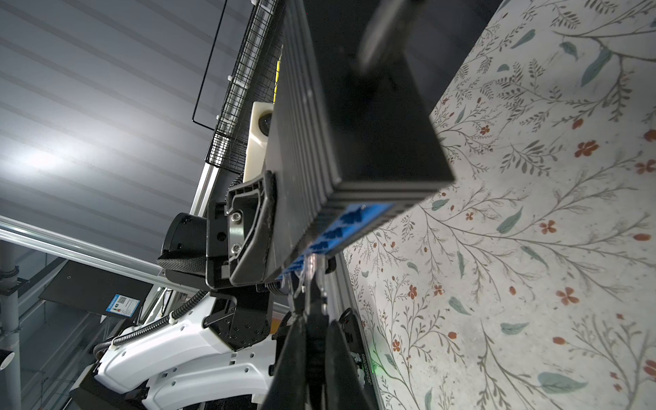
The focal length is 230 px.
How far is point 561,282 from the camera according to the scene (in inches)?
8.70

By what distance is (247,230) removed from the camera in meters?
0.156

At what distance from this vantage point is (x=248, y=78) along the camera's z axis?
438 millimetres

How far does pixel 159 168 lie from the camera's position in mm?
508

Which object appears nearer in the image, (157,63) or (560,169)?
(560,169)

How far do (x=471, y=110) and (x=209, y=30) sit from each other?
479mm

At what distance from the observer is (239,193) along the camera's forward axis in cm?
15.7

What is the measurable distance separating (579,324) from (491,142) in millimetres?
219

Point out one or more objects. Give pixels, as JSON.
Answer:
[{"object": "clear plug", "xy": [310, 262]}]

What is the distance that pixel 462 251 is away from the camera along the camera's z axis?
31.7cm

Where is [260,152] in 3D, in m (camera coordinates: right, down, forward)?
(-0.058, -0.042, 0.194)

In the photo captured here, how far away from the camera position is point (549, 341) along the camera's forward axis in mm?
214

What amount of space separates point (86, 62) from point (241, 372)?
58.2cm

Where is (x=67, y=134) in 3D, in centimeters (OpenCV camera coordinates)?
(-54.3, -13.7, 45.4)

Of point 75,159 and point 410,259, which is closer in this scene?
point 410,259

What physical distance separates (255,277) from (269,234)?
0.044 meters

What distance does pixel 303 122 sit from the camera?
0.201 feet
